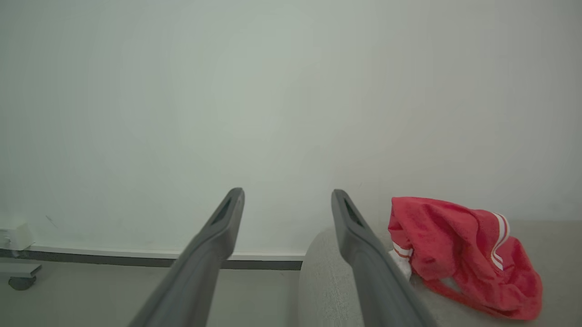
Depth estimate for the garment @ (455, 245), please. (in cm) -> around 26.2 cm
Estimate how far from the lens the spot at (236, 51) is. (in cm) -> around 57.4 cm
What's the range from the camera to the seat @ (322, 290) in cm? -> around 35.7 cm
whether the spot at (267, 266) is farther from the viewer than the spot at (484, 268)
Answer yes or no. -> yes
For this image, determine the depth of the spot at (338, 71). (in cm) -> around 59.0 cm
Tell me how far into the scene the spot at (478, 289) sits, measured from the camera. (in cm) -> around 24.1 cm
Could you estimate how far the spot at (258, 84) is from the camera in cm? -> around 60.2 cm
